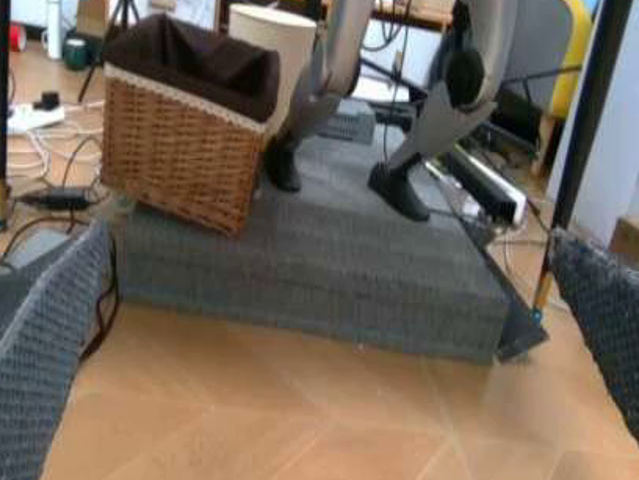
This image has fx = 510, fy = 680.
Is point (155, 396) set back farther from the camera than point (437, 242)? Yes or no? No
distance camera point (437, 55)
In cm, please. 226.3 cm
How far away does point (386, 228) sit from the point where this was shot (cm)? 116.6 cm
Depth check: which is nearer the camera, point (508, 123) or point (489, 463)? Point (489, 463)
For this image, determine the depth of point (160, 143). In cm, please. 92.3 cm
